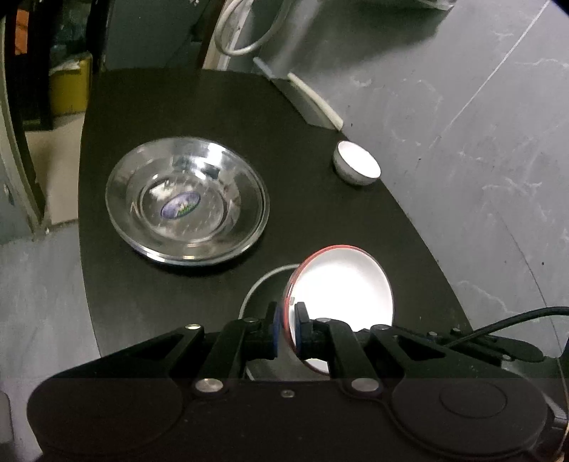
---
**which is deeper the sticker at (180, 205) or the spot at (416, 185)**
The spot at (416, 185)

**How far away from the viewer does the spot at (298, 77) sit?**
Around 0.582m

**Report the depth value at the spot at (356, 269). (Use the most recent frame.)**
Around 0.199m

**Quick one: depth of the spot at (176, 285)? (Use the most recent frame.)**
Around 0.220m

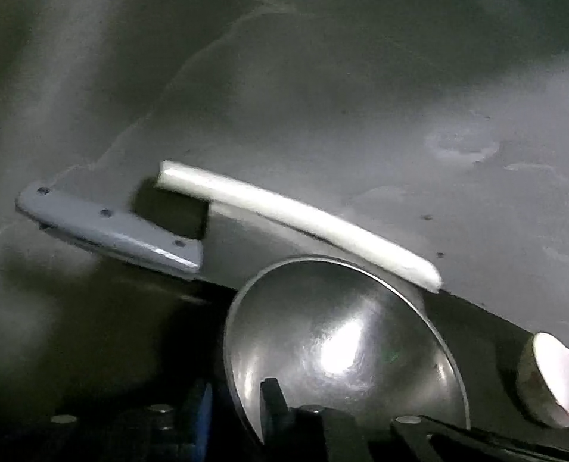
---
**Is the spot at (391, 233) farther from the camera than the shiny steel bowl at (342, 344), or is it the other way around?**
The spot at (391, 233)

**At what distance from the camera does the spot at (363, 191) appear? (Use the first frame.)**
Around 0.425m

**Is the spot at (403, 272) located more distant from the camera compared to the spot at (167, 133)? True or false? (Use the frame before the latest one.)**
True

